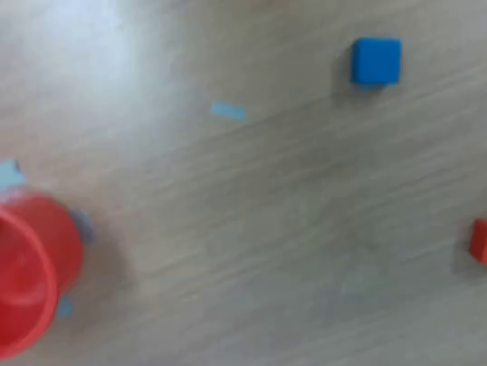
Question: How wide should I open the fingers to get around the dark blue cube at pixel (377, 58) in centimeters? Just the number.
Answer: 3

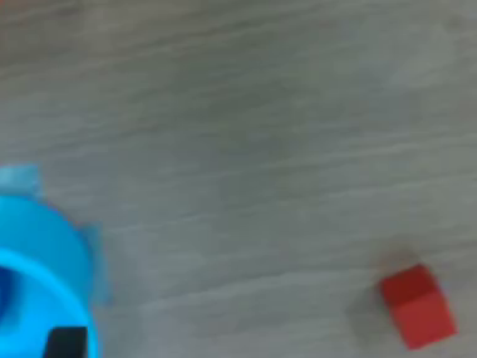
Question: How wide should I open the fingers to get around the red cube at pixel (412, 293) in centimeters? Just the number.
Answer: 3

